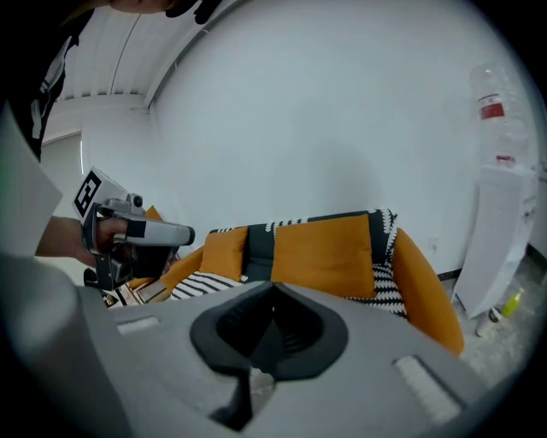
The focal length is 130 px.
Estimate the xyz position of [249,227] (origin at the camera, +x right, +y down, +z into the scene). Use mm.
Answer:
(-186, 70, 1041)

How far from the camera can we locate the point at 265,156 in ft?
2.58

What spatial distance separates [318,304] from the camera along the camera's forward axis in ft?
0.22

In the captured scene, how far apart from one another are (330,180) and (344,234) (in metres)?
0.31

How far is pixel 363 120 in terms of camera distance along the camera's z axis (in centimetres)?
47.7

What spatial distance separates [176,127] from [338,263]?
6.263 ft

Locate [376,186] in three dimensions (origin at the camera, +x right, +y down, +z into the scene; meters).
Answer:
(0.550, -0.168, 0.566)

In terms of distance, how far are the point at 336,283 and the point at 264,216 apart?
65.1 cm

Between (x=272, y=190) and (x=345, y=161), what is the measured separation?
48.1 cm

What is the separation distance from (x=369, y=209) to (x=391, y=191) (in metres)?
0.15

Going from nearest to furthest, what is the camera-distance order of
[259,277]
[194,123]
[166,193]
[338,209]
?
[338,209], [259,277], [194,123], [166,193]

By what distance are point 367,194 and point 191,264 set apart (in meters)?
1.49

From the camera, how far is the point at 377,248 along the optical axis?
561 millimetres

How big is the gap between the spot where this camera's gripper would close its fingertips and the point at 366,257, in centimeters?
57.5

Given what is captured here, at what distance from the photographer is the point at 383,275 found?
48.3 cm

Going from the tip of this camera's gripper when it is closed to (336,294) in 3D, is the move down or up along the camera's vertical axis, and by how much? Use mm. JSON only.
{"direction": "down", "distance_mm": 281}

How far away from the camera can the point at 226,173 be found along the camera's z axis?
97.2 cm

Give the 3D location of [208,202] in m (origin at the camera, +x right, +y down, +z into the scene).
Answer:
(-0.631, -0.162, 1.198)

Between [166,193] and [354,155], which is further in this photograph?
[166,193]

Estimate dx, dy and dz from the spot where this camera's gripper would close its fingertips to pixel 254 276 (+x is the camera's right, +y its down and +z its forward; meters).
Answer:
(-0.119, 0.346, 0.730)

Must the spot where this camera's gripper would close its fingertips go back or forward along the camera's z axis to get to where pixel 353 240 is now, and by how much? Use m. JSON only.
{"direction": "forward", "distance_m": 0.429}

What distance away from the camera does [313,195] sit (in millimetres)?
745

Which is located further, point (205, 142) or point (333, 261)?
point (205, 142)

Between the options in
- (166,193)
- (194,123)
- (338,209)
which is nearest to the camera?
(338,209)

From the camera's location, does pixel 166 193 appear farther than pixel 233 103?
Yes

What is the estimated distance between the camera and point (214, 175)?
1.04 m

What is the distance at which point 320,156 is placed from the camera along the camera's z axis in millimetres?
647
